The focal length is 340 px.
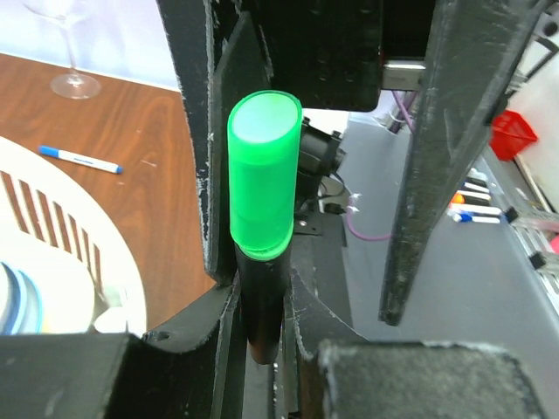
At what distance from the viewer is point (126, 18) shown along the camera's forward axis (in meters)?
0.665

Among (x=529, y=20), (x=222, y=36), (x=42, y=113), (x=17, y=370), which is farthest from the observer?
(x=42, y=113)

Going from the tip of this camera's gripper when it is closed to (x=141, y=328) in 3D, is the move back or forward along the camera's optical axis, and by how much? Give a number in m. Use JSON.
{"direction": "forward", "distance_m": 0.104}

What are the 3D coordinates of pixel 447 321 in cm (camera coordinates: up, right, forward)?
(-16.8, 24.9, 51.8)

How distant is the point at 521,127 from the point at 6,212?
3008mm

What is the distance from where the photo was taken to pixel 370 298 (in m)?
0.508

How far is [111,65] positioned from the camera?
2.422 ft

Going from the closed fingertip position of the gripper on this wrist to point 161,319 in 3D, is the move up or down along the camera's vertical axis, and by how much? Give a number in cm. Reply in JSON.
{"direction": "down", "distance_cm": 10.7}

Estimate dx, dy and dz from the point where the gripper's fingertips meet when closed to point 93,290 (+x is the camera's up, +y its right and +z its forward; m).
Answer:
(-0.058, -0.195, 0.208)

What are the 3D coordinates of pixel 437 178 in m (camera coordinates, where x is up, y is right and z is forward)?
(0.008, 0.035, 0.078)

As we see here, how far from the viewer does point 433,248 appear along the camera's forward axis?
0.609 metres

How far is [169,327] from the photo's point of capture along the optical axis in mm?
78

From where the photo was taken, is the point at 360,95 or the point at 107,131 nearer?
the point at 360,95

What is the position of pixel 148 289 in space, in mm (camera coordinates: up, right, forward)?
(-99, -175, 435)

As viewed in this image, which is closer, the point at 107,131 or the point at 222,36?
the point at 222,36

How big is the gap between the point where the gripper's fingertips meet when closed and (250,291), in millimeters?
45

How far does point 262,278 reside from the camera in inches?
3.86

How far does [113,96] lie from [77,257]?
1.315 ft

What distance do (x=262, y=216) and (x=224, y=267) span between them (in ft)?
0.111

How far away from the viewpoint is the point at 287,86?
0.132 m

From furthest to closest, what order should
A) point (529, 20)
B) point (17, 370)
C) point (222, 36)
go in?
point (222, 36) > point (529, 20) > point (17, 370)

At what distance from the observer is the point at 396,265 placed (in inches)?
3.39

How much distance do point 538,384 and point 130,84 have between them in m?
0.880

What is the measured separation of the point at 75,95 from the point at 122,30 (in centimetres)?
17.2

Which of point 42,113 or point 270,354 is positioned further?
point 42,113

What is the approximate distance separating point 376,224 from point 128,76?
62.7 cm

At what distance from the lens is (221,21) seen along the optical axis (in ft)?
0.292
